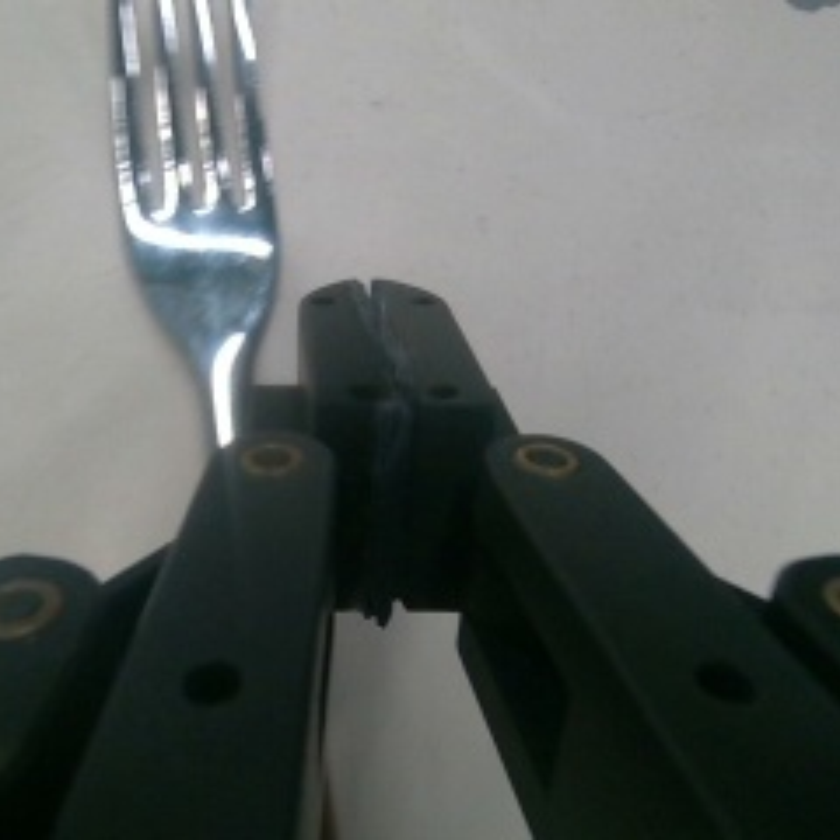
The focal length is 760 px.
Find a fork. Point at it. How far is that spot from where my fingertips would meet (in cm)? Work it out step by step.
Where the fingertips would meet: at (348, 387), depth: about 10.8 cm
Fork: at (194, 169), depth: about 12.1 cm
Ahead = object depth - fingertip depth = 12.1 - 10.8 = 1.3 cm
Right of the fingertips: about -2.4 cm
Down from the fingertips: about -3.5 cm
Total distance = sqrt(ahead^2 + right^2 + down^2) = sqrt(1.3^2 + (-2.4)^2 + (-3.5)^2) = 4.4 cm
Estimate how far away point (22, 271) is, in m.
0.115
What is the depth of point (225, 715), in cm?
5.1
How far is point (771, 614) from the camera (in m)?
0.064
